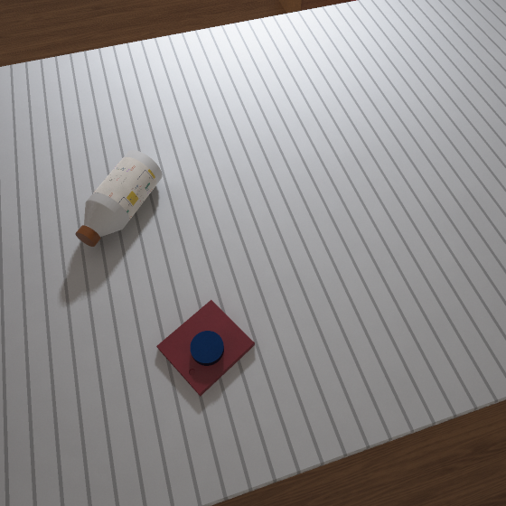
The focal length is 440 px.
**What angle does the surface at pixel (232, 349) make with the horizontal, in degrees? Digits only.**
0

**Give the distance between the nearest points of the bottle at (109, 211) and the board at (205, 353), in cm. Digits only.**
16.4

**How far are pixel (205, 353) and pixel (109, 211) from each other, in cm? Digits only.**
23.1

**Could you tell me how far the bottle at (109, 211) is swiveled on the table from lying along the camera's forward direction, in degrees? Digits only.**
26

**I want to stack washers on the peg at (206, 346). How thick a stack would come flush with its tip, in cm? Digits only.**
1.1

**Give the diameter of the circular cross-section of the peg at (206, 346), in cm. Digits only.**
4.0

